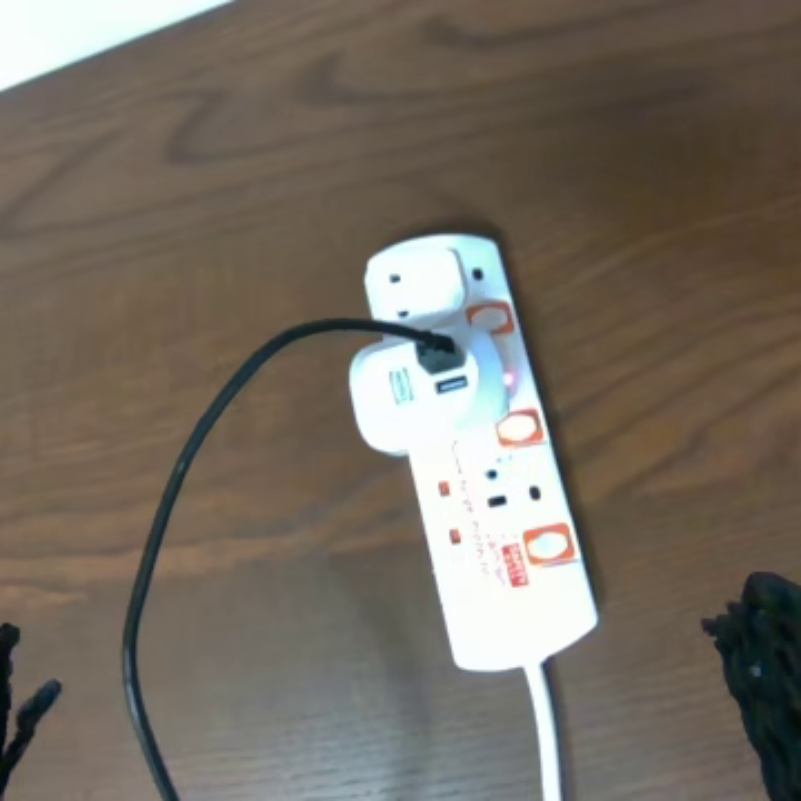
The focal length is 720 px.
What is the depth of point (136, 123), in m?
0.463
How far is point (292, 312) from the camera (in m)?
0.405
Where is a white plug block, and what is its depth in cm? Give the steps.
Location: (503, 532)
Edges: (403, 242), (521, 667)
Apparent size = sqrt((521 - 403)^2 + (667 - 242)^2) = 441 px
Actual size: about 20.7 cm
Depth = focal length * actual size / apparent size = 720 * 20.7 / 441 = 33.8 cm
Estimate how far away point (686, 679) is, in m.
0.318
